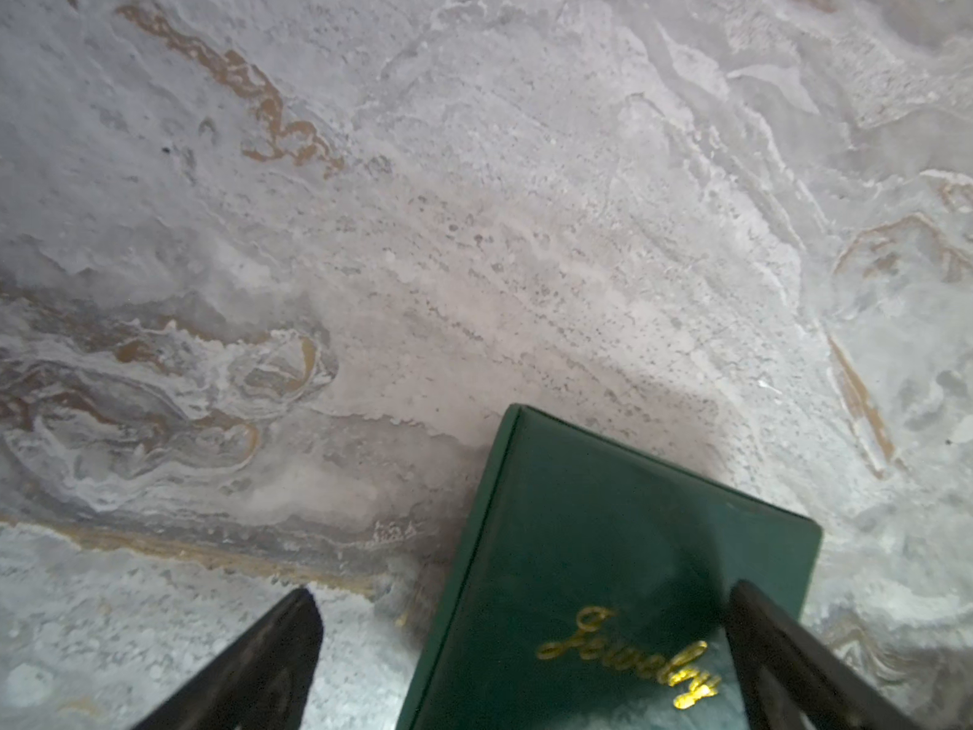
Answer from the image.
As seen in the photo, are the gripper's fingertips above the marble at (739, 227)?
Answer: No.
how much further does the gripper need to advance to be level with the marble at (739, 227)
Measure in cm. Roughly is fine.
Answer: 9 cm along the approach axis.
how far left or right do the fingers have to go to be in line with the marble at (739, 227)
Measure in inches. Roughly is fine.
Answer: For the marble at (739, 227): 3 in right.
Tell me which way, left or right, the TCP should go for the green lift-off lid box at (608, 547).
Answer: Right.
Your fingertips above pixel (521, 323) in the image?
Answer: No.
